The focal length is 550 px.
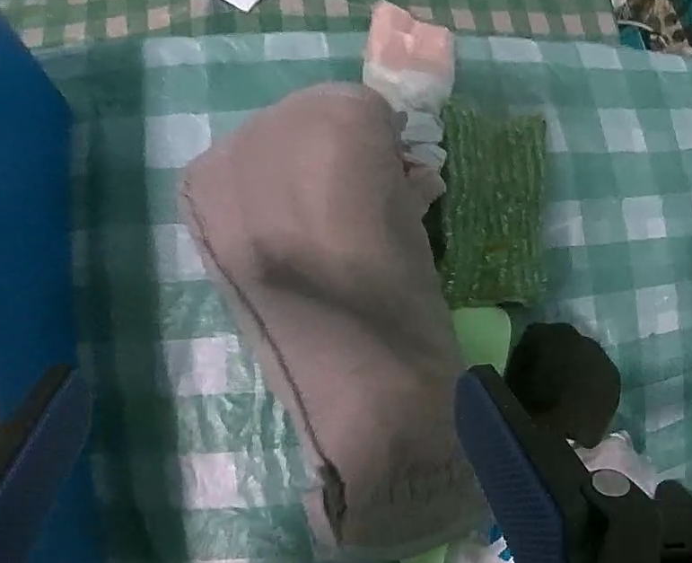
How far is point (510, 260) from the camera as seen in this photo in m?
0.285

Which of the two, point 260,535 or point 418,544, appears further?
point 260,535

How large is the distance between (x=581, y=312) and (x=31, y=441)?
0.963ft

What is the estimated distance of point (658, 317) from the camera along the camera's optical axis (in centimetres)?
31.3

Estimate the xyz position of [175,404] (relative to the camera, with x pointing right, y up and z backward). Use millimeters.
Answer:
(-84, -63, -262)

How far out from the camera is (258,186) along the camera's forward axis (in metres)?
0.242

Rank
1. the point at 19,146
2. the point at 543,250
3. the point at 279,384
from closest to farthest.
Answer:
1. the point at 19,146
2. the point at 279,384
3. the point at 543,250

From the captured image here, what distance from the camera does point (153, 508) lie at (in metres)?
0.254

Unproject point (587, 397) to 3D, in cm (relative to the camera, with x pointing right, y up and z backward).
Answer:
(12.1, -5.9, -25.2)

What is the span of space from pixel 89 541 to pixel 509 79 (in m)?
0.345

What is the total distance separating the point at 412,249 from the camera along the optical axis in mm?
224

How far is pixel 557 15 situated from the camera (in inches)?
27.82

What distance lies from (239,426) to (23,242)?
0.450ft

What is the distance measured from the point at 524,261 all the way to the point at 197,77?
0.205m

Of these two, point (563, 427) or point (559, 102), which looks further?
point (559, 102)

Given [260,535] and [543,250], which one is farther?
[543,250]

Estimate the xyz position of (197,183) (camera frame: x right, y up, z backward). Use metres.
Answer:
(-0.072, 0.047, -0.258)

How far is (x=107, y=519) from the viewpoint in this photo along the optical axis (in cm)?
24.9

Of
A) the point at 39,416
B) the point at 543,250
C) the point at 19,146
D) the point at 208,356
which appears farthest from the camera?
the point at 543,250

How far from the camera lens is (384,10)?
10.28 inches

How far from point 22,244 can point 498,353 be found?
0.228 meters

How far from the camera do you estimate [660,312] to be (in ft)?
1.028

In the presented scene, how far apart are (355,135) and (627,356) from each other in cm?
21.7
